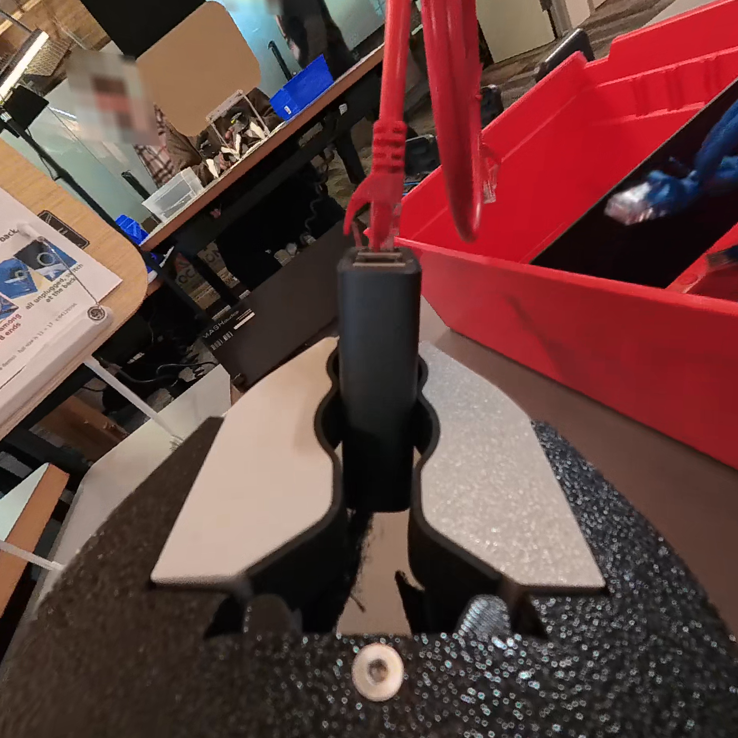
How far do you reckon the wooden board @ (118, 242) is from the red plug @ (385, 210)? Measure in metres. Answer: About 0.362 metres.
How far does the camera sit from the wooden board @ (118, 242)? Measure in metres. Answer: About 0.380 metres.
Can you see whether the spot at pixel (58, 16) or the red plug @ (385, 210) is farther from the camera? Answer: The spot at pixel (58, 16).
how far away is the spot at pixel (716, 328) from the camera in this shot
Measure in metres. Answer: About 0.110 metres.
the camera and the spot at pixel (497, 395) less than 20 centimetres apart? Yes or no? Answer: Yes.
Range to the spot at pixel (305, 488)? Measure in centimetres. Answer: About 7.7 centimetres.
